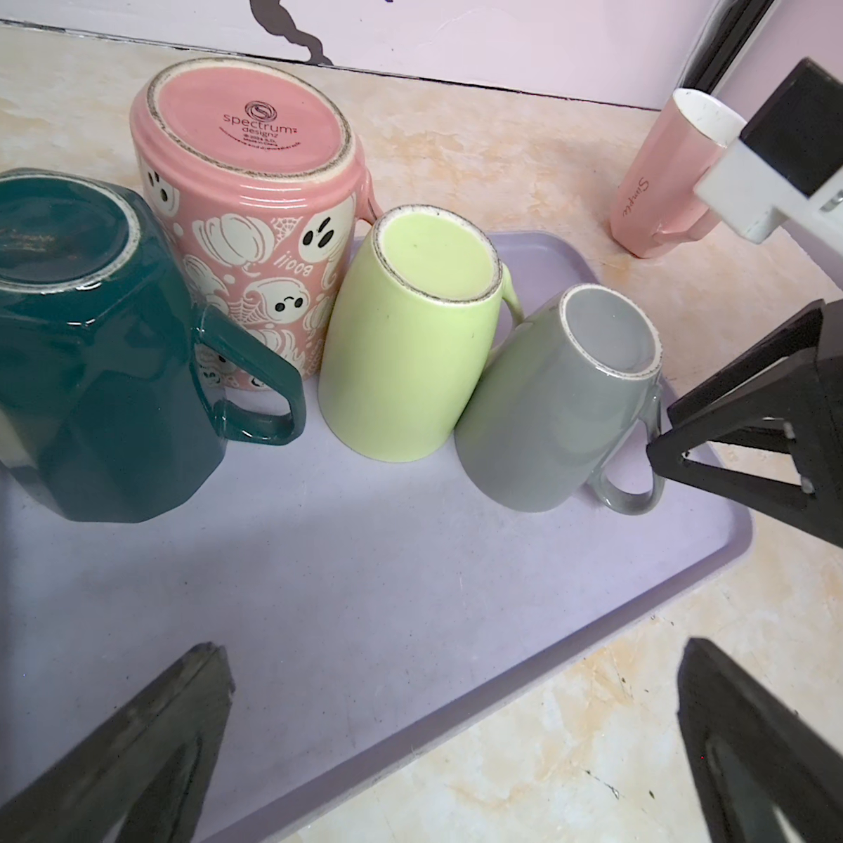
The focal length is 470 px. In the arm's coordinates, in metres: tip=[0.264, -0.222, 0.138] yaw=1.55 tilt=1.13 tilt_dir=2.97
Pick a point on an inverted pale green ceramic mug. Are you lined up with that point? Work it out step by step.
Inverted pale green ceramic mug: at (410, 343)
Going straight down, the gripper lands at: (356, 722)
Offset right in the picture ≈ -0.003 m
Offset up in the picture ≈ 0.116 m
Picture right, in the arm's axes = (cos(yaw), sin(yaw)) = (cos(1.55), sin(1.55)) = (0.021, 1.000)
Picture up, in the arm's axes = (-sin(yaw), cos(yaw)) = (-1.000, 0.021)
Move = offset right × picture right + offset up × picture up = -0.003 × (0.021, 1.000) + 0.116 × (-1.000, 0.021) = (-0.116, -0.001) m
Target = tip + move = (0.264, -0.222) + (-0.116, -0.001) = (0.148, -0.223) m
Distance to move = √((-0.116)² + (-0.001)²) = 0.116 m
Lined up (within 0.02 m)? 0.116 ≥ 0.02, so no
